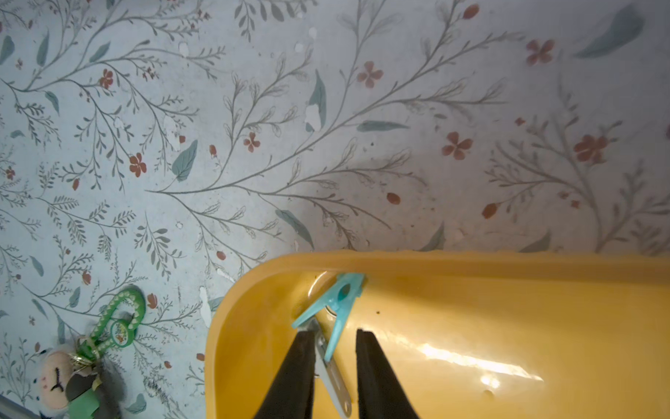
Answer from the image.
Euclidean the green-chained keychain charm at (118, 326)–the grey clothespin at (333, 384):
8 in
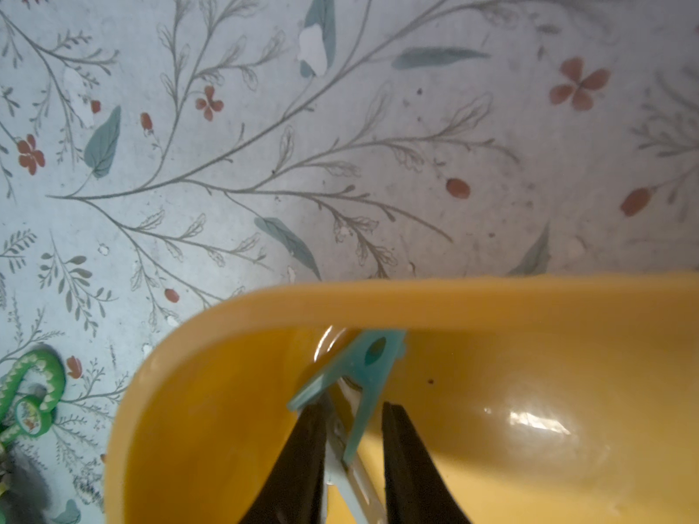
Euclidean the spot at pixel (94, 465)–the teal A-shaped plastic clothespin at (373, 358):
7 in
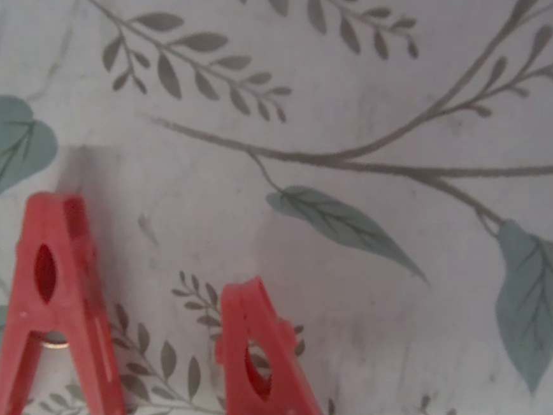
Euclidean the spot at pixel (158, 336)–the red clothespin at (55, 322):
1 in
